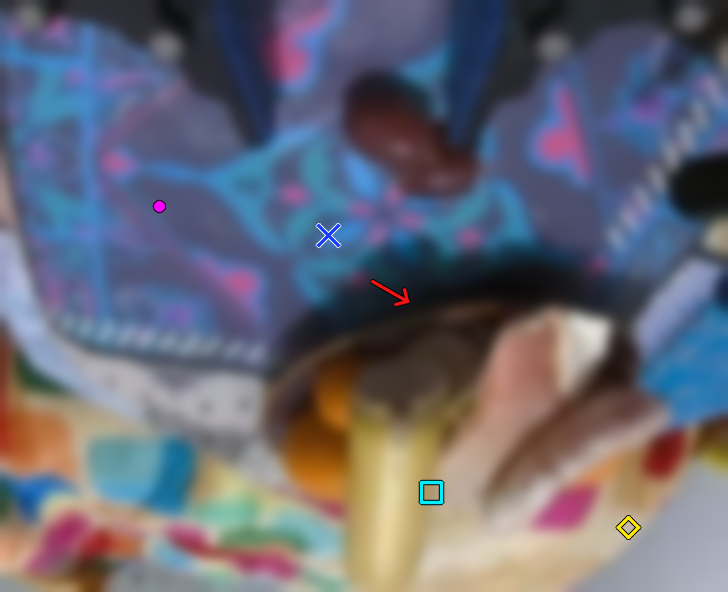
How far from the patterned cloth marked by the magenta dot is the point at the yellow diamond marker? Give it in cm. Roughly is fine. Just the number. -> 78
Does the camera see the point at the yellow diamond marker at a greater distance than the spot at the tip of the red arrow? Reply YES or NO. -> YES
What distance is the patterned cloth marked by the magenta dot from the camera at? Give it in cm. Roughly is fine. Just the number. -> 15
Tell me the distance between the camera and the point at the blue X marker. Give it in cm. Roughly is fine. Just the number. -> 16
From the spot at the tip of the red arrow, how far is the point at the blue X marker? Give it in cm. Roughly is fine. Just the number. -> 5
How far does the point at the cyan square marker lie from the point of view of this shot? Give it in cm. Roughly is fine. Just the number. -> 16
